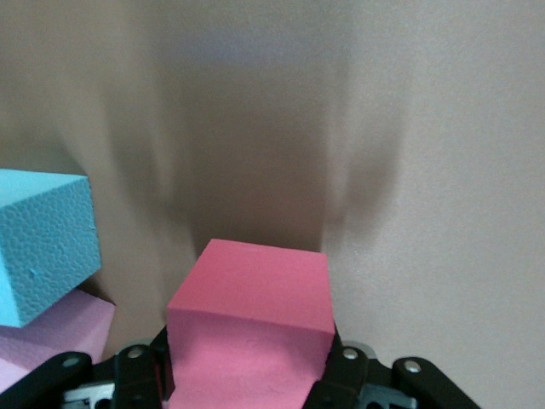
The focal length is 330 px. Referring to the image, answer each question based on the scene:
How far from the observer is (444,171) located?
0.505 ft

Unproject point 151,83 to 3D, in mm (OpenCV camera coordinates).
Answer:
(-61, -61, 160)

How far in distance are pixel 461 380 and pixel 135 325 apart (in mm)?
204

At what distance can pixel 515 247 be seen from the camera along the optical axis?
16.1 cm

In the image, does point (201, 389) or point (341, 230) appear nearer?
point (201, 389)

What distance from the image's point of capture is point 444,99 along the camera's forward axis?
0.144m

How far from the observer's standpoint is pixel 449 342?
0.607 ft

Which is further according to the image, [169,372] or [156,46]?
[156,46]

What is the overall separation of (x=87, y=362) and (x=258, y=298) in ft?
0.195

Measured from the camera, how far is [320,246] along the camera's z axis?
176 mm

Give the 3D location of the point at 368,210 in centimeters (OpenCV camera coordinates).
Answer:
(4.7, 0.1, 16.6)

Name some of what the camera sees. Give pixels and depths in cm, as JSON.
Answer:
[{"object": "red block", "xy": [249, 306], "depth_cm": 11.8}]

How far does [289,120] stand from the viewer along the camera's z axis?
156 mm

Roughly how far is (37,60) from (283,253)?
15.7cm

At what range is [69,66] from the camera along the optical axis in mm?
163

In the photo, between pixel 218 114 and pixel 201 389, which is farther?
pixel 218 114

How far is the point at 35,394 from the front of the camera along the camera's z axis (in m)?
0.091

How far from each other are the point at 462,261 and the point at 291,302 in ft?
0.329
